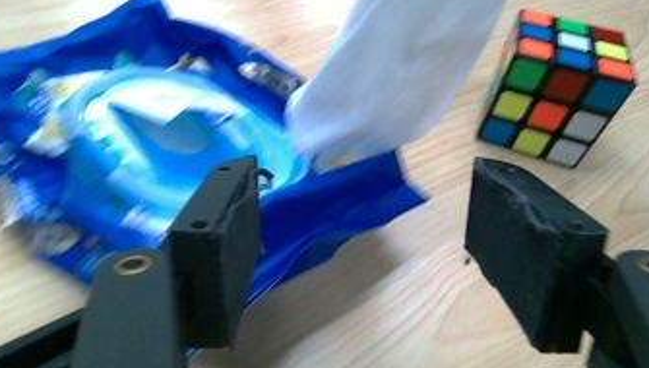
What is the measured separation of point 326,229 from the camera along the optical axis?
0.535 feet

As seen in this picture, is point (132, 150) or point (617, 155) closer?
point (132, 150)

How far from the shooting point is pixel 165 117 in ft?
0.590

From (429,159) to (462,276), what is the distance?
7.1cm

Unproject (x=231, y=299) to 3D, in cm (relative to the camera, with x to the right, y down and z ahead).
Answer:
(-1.7, 2.1, 7.6)

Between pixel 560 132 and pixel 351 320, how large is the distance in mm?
150

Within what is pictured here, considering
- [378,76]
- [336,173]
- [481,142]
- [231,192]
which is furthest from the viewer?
[481,142]

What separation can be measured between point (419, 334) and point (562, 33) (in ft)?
0.555

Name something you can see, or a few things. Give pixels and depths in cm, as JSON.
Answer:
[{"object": "wipe", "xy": [407, 45], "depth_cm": 13.6}, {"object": "colour cube", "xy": [556, 86], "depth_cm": 20.5}]

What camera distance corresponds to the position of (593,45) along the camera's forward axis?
0.687 feet

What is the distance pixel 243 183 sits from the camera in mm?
91

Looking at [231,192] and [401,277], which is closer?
[231,192]

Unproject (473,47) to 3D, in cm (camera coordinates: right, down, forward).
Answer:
(5.0, -4.6, 14.0)

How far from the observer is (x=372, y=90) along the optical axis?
0.477 feet

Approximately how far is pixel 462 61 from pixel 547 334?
0.097 metres

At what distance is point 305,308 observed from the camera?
6.48 inches

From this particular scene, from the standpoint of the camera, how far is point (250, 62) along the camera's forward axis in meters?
0.232

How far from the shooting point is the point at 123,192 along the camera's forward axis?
166 millimetres
